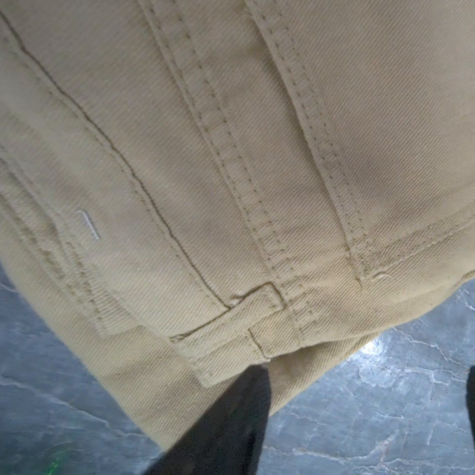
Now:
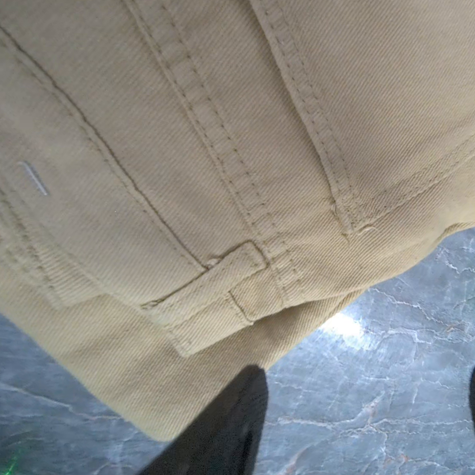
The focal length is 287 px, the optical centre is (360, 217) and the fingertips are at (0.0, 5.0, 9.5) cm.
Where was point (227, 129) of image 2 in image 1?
[254, 183]
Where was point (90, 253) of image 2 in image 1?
[130, 290]
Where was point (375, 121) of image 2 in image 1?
[392, 175]
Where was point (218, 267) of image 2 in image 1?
[239, 307]
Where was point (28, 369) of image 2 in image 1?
[75, 386]
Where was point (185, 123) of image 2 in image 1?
[217, 177]
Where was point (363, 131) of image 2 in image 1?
[378, 185]
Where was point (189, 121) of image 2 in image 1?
[221, 176]
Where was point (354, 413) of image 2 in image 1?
[367, 450]
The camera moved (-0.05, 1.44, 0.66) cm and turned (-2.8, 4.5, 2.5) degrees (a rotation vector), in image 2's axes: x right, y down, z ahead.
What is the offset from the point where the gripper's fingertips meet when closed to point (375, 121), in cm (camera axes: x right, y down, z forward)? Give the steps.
Same point in image 1: (392, 175)
Lens distortion: small, but non-square pixels can throw off triangulation
Depth by eye ≈ 12.8 cm
Right of the camera ≈ 0.7 cm
Down from the camera ≈ -4.0 cm
Offset = (right, down, depth) - fingertips = (0.7, -4.0, 12.8) - (0.0, 5.0, 9.5) = (0.7, -9.0, 3.3) cm
Would closing now pinch that exact spot? no
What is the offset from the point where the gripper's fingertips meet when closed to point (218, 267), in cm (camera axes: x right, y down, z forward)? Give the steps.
Same point in image 1: (239, 307)
Lens distortion: small, but non-square pixels can throw off triangulation
Depth by eye ≈ 12.4 cm
Right of the camera = (x - centre x) * depth / focal length = (218 - 360) * 12.4 / 287 = -6.1 cm
Down from the camera = (y - centre y) * depth / focal length = (267 - 217) * 12.4 / 287 = 2.2 cm
Offset = (right, down, depth) - fingertips = (-6.1, 2.2, 12.4) - (0.0, 5.0, 9.5) = (-6.1, -2.8, 2.9) cm
Would closing now pinch that exact spot? no
